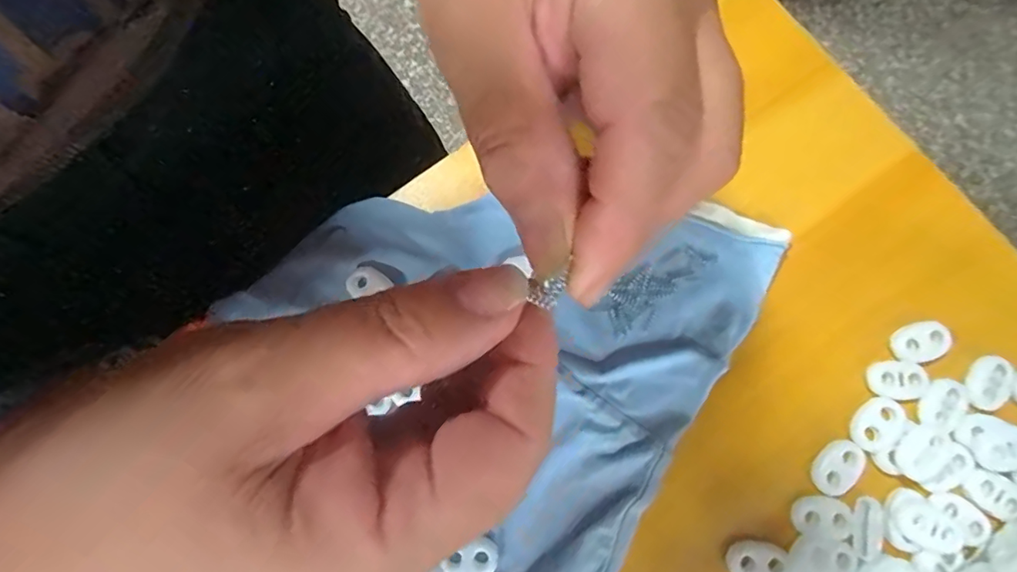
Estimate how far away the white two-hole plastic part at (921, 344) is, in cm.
20.1
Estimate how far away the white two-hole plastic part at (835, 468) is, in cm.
19.6
